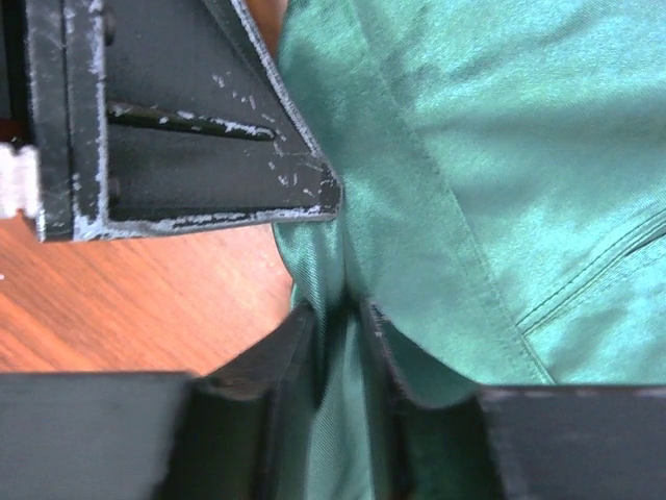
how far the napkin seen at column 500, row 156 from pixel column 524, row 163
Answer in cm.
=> 0.9 centimetres
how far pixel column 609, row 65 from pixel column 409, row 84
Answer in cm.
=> 6.4 centimetres
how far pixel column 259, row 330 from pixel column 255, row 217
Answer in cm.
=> 7.1 centimetres
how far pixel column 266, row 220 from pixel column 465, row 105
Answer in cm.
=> 7.6 centimetres
